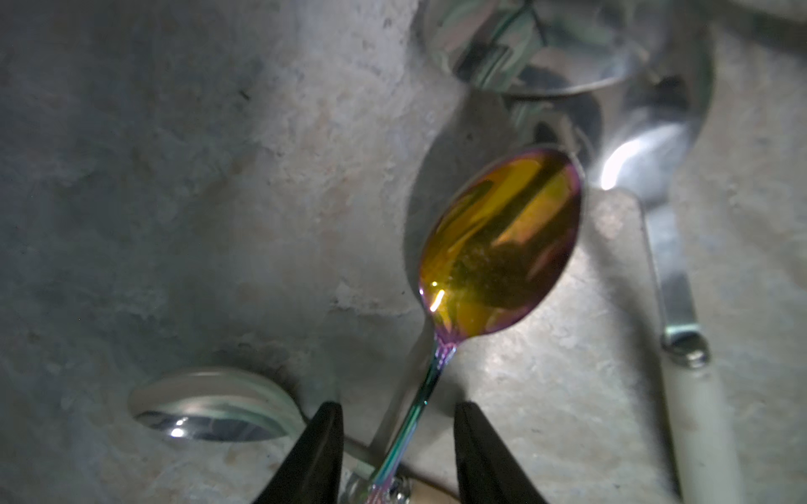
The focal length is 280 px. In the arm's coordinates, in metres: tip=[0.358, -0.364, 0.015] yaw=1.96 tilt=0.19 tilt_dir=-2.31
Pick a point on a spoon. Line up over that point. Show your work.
Spoon: pixel (225, 405)
Going straight down, the gripper lands at: (401, 394)
Offset right in the picture ≈ -0.062 m
Offset up in the picture ≈ -0.001 m
Picture right, in the arm's axes = (cos(yaw), sin(yaw)) = (cos(1.96), sin(1.96)) = (-0.379, 0.925)
Picture up, in the arm's axes = (-sin(yaw), cos(yaw)) = (-0.925, -0.379)
Move = offset right × picture right + offset up × picture up = -0.062 × (-0.379, 0.925) + (-0.001) × (-0.925, -0.379) = (0.024, -0.057) m
Goal = tip + move = (0.358, -0.364) + (0.024, -0.057) = (0.382, -0.421) m
Length of the move = √(0.024² + (-0.057)²) = 0.062 m
Already lined up (within 0.02 m)? 0.062 ≥ 0.02, so no
